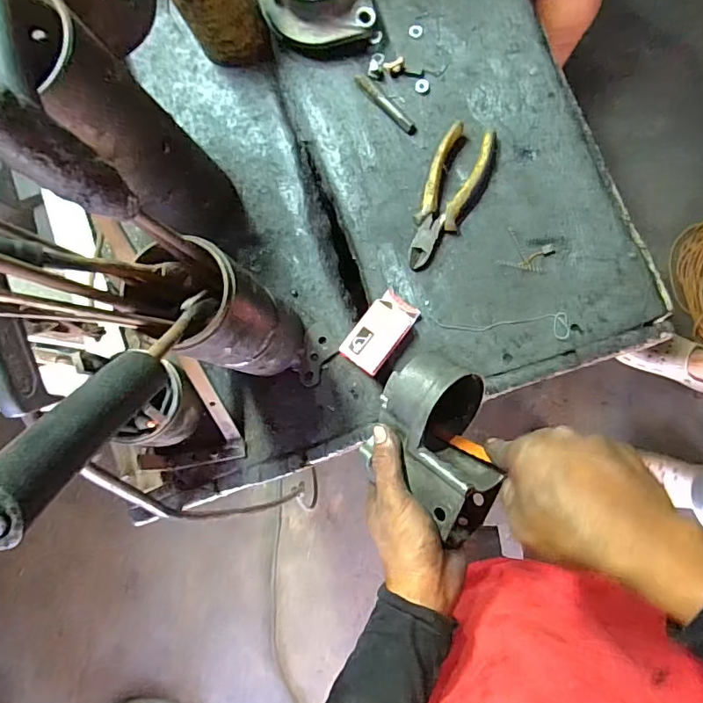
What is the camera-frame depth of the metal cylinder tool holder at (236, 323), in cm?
41.3
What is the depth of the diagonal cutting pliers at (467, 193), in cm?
49.9
